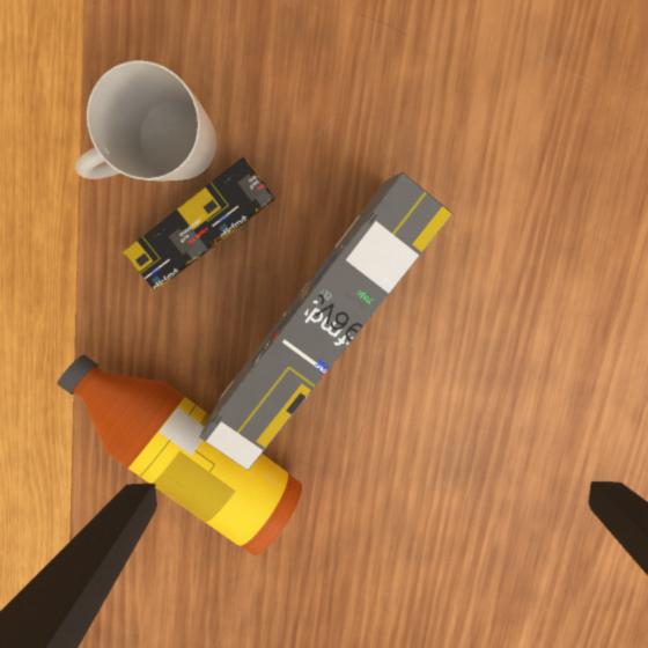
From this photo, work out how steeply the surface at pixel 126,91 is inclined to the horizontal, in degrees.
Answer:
86 deg
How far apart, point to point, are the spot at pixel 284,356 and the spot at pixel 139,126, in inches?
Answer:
8.4 in
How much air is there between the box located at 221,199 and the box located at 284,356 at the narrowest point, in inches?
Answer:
2.4 in
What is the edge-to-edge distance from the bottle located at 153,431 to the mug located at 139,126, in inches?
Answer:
5.3 in
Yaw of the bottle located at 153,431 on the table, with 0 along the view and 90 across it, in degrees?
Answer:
48 deg
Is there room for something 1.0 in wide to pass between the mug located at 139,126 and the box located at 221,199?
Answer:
nope
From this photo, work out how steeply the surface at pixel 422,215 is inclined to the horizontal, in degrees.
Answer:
0 deg
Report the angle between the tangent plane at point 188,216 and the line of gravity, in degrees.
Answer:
90 deg
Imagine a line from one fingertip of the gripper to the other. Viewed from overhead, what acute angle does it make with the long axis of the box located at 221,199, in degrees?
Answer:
36 deg
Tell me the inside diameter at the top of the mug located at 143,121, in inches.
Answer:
2.7 in
